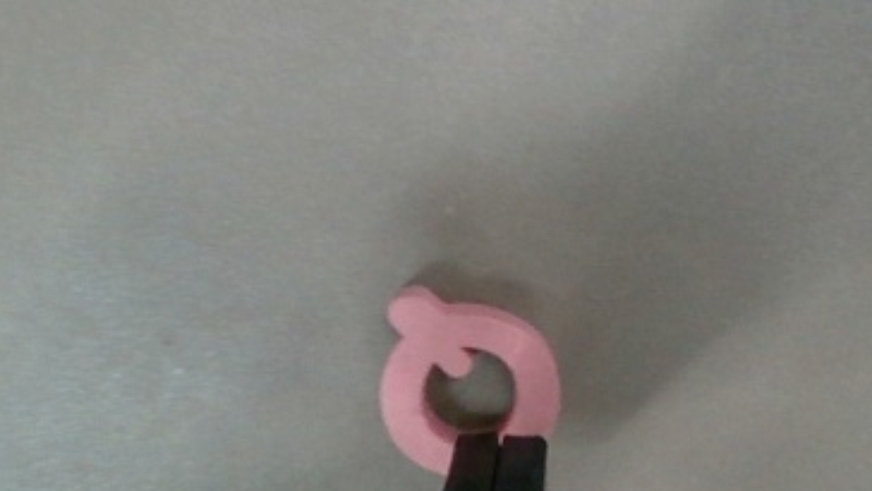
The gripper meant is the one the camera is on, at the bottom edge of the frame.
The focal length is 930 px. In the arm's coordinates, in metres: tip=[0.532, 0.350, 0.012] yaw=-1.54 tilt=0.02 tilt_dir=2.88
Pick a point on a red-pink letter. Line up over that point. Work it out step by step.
Red-pink letter: at (463, 386)
Spot straight below the gripper: (502, 448)
Error right in the image ≈ -0.007 m
Error up in the image ≈ 0.013 m
Image right, in the arm's axes = (cos(yaw), sin(yaw)) = (cos(-1.54), sin(-1.54)) = (0.031, -1.000)
Image up, in the arm's axes = (-sin(yaw), cos(yaw)) = (1.000, 0.031)
Move = error right · image right + error up · image up = -0.007 · (0.031, -1.000) + 0.013 · (1.000, 0.031) = (0.013, 0.007) m
Goal = tip + move = (0.532, 0.350) + (0.013, 0.007) = (0.545, 0.357) m
Distance to move = √(0.013² + 0.007²) = 0.015 m
Lined up already (within 0.02 m)? 0.015 < 0.02, so yes
